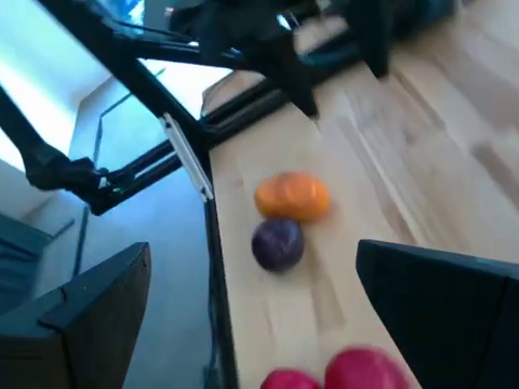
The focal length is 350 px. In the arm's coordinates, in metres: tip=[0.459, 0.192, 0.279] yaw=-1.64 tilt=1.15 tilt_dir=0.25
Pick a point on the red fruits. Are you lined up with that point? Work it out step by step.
Red fruits: at (336, 372)
Spot straight below the gripper: below the picture
Error right in the picture ~ -0.056 m
Error up in the picture ~ 0.015 m
Picture right, in the arm's axes = (cos(yaw), sin(yaw)) = (cos(-1.64), sin(-1.64)) = (-0.069, -0.998)
Picture up, in the arm's axes = (-sin(yaw), cos(yaw)) = (0.998, -0.069)
Move = error right * picture right + error up * picture up = -0.056 * (-0.069, -0.998) + 0.015 * (0.998, -0.069) = (0.019, 0.055) m
Goal = tip + move = (0.459, 0.192) + (0.019, 0.055) = (0.478, 0.247) m
Length of the move = sqrt(0.019**2 + 0.055**2) = 0.058 m
Lined up (within 0.02 m)? 0.058 >= 0.02, so no
